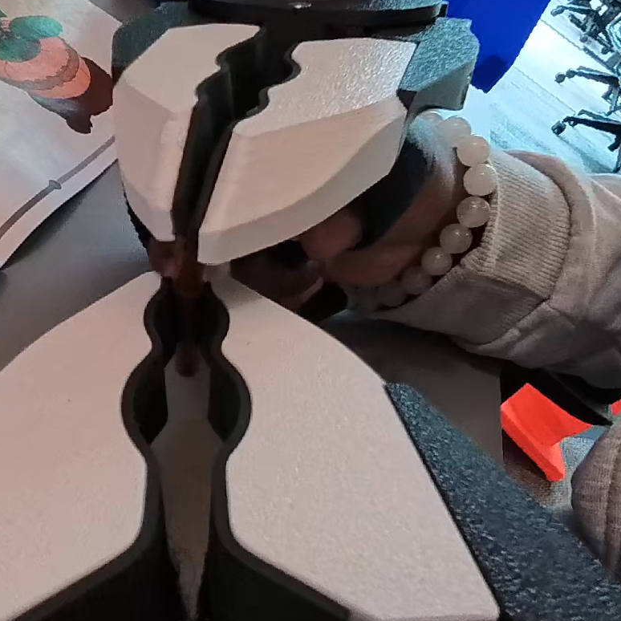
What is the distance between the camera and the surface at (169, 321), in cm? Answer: approximately 11.5 cm
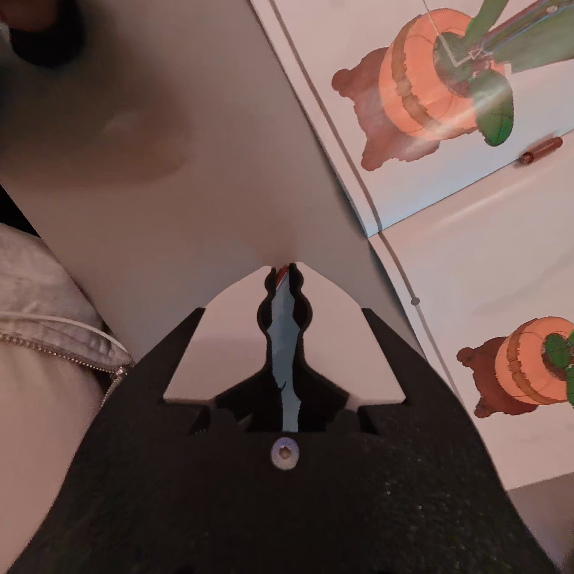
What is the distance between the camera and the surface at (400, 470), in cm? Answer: approximately 4.7 cm
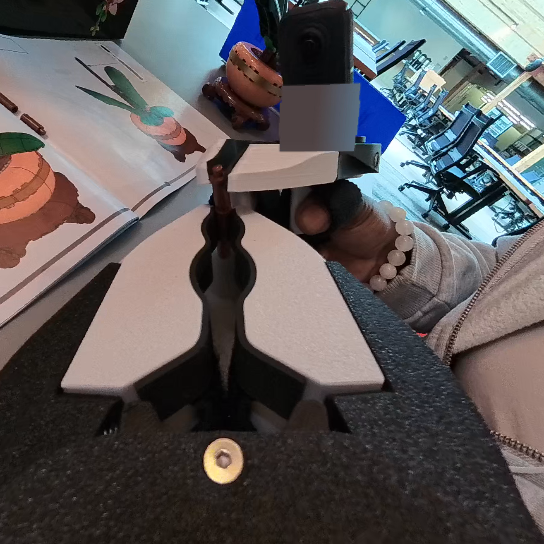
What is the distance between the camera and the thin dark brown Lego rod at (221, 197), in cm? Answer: approximately 11.4 cm
